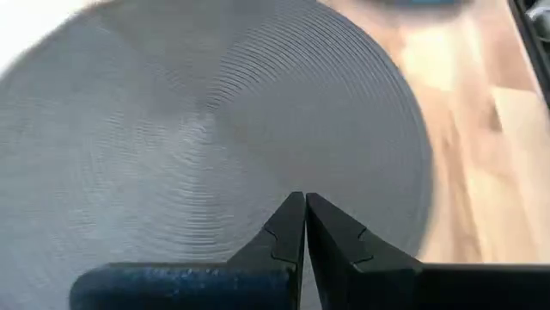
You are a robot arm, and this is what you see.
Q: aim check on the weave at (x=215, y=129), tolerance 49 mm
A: No
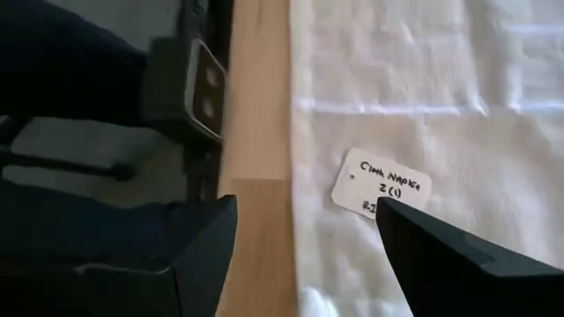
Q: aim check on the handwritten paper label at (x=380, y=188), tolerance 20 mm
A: No
